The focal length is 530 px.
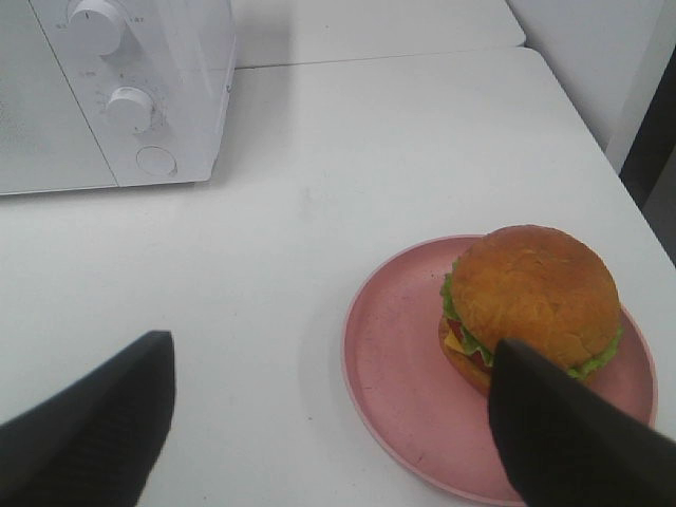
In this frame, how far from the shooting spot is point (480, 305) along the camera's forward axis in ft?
1.064

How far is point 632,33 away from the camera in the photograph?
1.714ft

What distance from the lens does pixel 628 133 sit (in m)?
0.575

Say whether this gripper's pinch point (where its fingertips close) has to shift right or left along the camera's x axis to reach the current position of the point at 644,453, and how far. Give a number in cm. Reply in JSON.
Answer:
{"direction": "right", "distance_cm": 4.4}

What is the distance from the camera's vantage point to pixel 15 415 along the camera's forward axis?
15.43 inches

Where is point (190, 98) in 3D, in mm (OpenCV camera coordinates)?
(-133, -121, 475)

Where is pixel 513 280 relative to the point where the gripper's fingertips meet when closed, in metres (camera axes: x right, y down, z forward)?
(0.105, -0.004, 0.197)

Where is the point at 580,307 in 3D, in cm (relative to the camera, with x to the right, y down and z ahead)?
(13.7, 4.2, 30.2)

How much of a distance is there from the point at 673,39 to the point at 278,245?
1.376 ft

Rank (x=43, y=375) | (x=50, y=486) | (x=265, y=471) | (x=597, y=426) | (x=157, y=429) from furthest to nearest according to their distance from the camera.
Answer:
(x=43, y=375) → (x=265, y=471) → (x=157, y=429) → (x=597, y=426) → (x=50, y=486)

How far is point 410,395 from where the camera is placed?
0.371 m

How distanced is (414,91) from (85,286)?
0.422 meters

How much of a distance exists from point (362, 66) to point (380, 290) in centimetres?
37.7

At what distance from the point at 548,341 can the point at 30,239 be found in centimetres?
47.0

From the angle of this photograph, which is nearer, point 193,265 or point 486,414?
point 486,414

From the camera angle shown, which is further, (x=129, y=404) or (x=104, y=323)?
(x=104, y=323)

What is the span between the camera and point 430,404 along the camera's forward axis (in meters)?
0.367

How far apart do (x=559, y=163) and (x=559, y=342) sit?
288 millimetres

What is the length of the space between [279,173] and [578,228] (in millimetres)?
294

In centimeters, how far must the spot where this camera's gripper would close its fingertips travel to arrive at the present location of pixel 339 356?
28.9

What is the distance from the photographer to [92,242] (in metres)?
0.505

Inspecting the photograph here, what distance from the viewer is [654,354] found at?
15.23 inches

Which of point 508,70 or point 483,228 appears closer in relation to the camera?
point 483,228

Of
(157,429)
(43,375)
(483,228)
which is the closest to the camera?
(157,429)

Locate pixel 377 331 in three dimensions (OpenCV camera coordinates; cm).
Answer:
(3.0, 7.5, 40.9)

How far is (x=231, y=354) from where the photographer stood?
41.1 cm

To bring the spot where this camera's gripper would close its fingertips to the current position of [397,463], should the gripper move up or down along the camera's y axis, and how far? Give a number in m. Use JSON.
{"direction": "down", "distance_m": 0.118}
